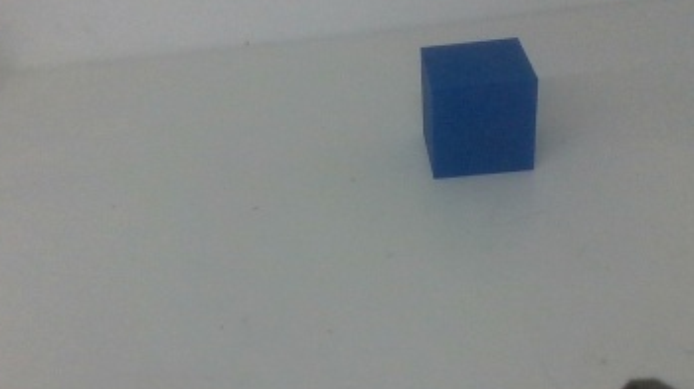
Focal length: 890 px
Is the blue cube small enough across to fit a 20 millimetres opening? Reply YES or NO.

NO

